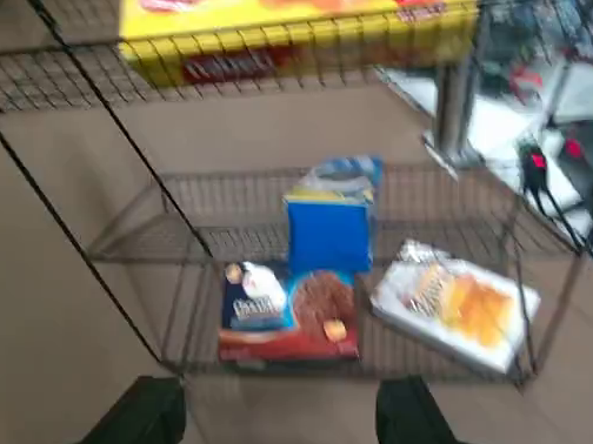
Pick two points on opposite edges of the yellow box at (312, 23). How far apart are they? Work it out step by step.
Real size ~ 19.8 cm
Edges: (121, 23), (473, 23)
Apparent size = 473 - 121 = 352 px
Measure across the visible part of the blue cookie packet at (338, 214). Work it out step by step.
Real size ~ 5.7 cm
Edges: (288, 214), (373, 214)
Apparent size = 373 - 288 = 85 px
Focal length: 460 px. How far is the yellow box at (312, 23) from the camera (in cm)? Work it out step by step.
Distance = focal length * real size / apparent size = 460 * 19.8 / 352 = 25.9 cm
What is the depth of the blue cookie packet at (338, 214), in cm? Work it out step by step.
Distance = focal length * real size / apparent size = 460 * 5.7 / 85 = 30.8 cm
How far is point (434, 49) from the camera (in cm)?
24.8
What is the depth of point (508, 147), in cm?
67.0
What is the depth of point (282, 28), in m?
0.24
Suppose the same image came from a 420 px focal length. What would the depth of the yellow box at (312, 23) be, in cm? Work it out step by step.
Distance = focal length * real size / apparent size = 420 * 19.8 / 352 = 23.6 cm
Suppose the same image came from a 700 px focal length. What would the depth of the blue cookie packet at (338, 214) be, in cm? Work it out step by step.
Distance = focal length * real size / apparent size = 700 * 5.7 / 85 = 46.9 cm
